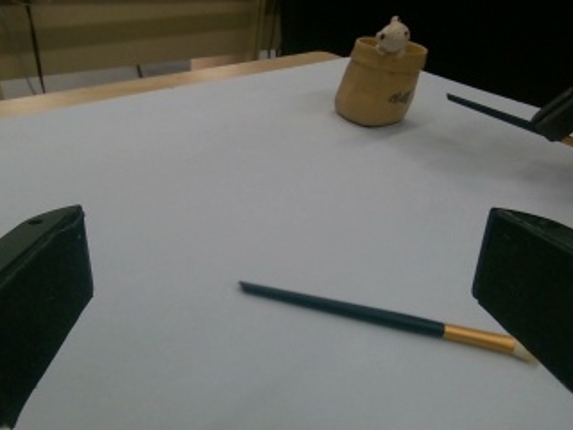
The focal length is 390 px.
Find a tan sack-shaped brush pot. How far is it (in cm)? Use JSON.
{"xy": [376, 86], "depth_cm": 39.3}
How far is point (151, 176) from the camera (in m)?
0.305
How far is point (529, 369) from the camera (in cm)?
19.2
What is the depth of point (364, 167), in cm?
34.8
